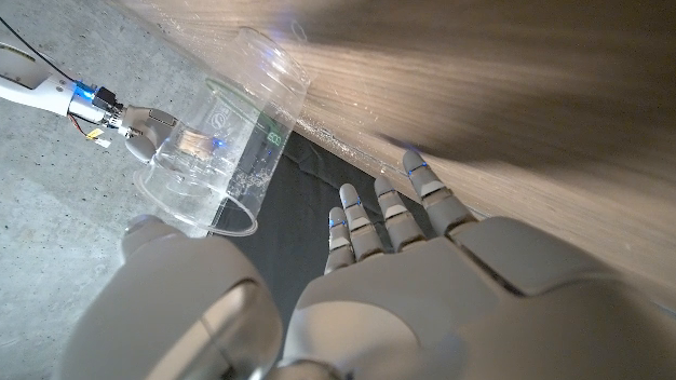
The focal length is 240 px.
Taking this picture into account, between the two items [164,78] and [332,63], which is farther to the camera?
[164,78]

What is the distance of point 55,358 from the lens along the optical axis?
985 millimetres

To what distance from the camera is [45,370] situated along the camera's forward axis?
38.58 inches

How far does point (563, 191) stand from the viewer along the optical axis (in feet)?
0.385

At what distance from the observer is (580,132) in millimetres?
77

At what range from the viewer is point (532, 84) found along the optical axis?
7.1 centimetres

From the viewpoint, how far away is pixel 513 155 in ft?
0.377

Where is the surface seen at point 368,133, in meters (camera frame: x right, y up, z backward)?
(0.030, 0.051, -0.241)

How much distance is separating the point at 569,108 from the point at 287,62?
158 mm

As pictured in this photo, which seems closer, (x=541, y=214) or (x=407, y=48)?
(x=407, y=48)

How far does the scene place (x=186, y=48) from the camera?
0.512 meters

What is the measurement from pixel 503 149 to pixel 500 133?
0.014 meters

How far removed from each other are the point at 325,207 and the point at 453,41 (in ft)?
2.232

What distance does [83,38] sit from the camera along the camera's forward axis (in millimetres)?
707

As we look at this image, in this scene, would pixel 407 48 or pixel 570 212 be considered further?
pixel 570 212

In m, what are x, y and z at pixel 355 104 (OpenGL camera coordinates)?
(0.013, 0.059, -0.184)

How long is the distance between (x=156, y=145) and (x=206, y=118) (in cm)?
47.2

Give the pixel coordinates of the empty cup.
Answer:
(226,147)
